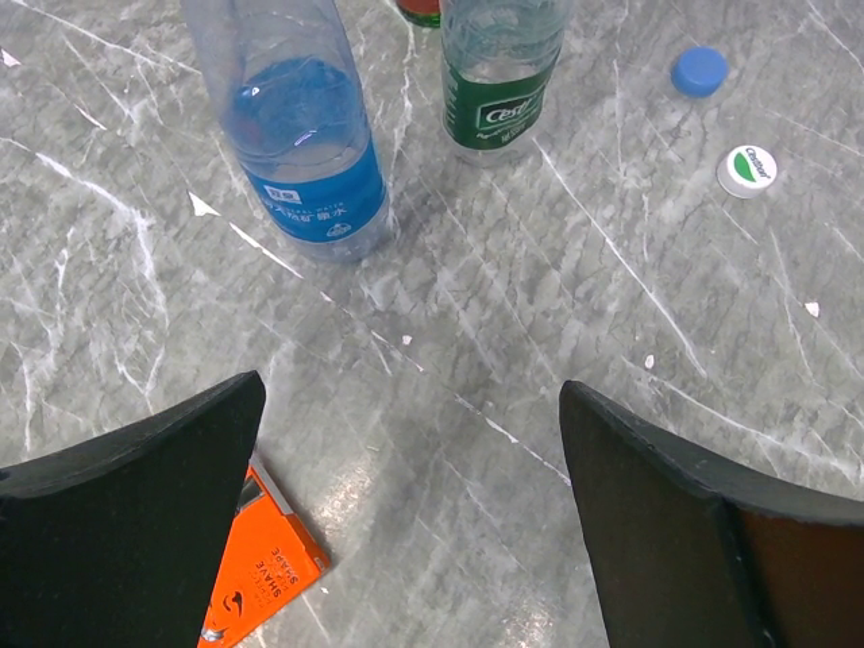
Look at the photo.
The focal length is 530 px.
> To get the blue-rimmed cap at (699, 70) centred in the shot as soon as possible, should the camera turn left or right?
right
> On the horizontal interval spanning the centers of the green label at (488, 114) and the blue-rimmed cap at (699, 70), which end, right or left, is the blue-rimmed cap at (699, 70) at?
right
> Seen from the camera, which direction should I sweep my arm to get from the green label at (488, 114) over to the blue label at (326, 209): right or left?
left
> With image rows numbered from the top starting at zero, is the row number of the blue-rimmed cap at (699, 70) smaller than that of the blue label at (326, 209)?
yes
